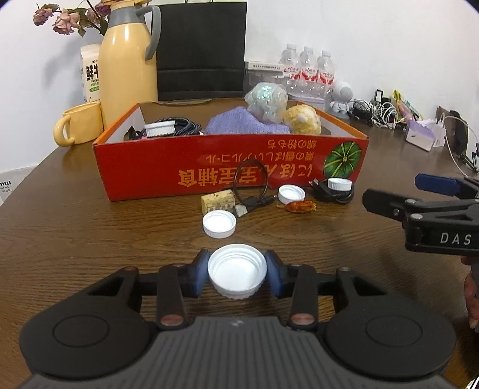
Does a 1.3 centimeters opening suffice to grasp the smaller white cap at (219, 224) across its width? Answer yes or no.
No.
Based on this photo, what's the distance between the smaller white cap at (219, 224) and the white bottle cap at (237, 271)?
roughly 6.8 centimeters
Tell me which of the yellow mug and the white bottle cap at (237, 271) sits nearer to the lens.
The white bottle cap is closest.
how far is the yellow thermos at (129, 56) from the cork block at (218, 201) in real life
Close to 38.3 centimeters.
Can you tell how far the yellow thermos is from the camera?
It's roughly 34.7 centimeters from the lens.
